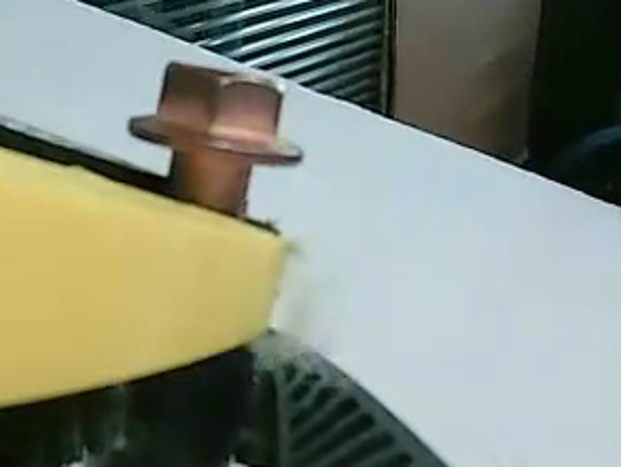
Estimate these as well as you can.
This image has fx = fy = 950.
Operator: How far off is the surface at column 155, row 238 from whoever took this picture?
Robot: The camera is 0.101 metres from the surface at column 155, row 238.
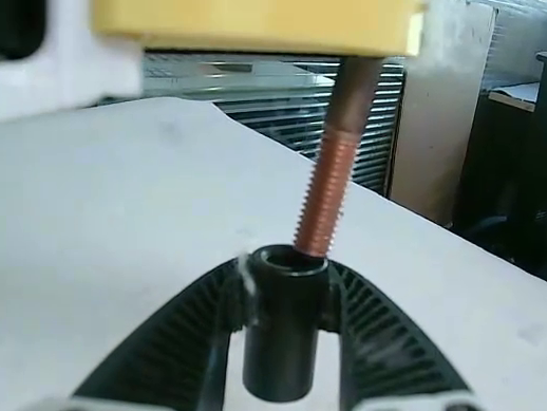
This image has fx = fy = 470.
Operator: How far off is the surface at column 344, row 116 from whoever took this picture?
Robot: The camera is 0.114 metres from the surface at column 344, row 116.
